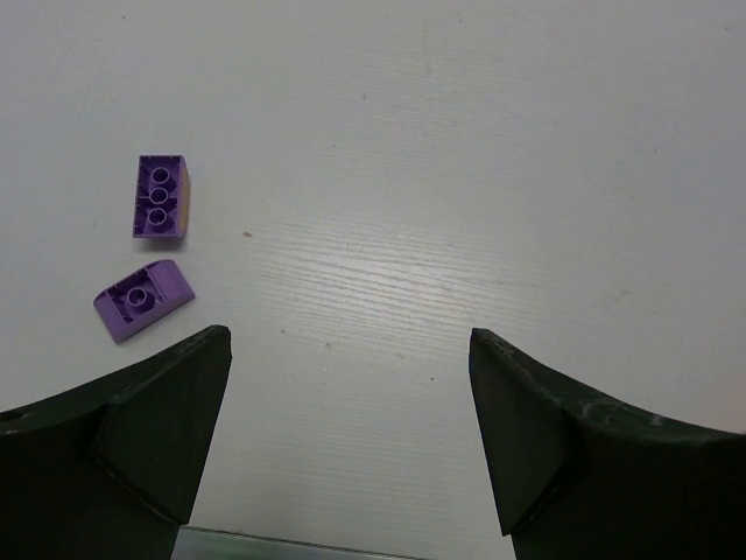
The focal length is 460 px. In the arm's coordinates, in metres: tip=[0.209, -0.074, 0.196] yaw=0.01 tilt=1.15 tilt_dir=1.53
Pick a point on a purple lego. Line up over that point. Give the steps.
Purple lego: pixel (154, 291)
Where the gripper would land: (329, 375)
Error right in the image ≈ -0.124 m
Error up in the image ≈ 0.056 m
Image right, in the arm's axes = (cos(yaw), sin(yaw)) = (cos(0.01), sin(0.01)) = (1.000, 0.010)
Image up, in the arm's axes = (-sin(yaw), cos(yaw)) = (-0.010, 1.000)
Move = error right × image right + error up × image up = -0.124 × (1.000, 0.010) + 0.056 × (-0.010, 1.000) = (-0.125, 0.055) m
Goal = tip + move = (0.209, -0.074) + (-0.125, 0.055) = (0.084, -0.019) m
Distance to move = √((-0.125)² + 0.055²) = 0.137 m
Lined up to begin with (within 0.02 m)? 0.137 ≥ 0.02, so no
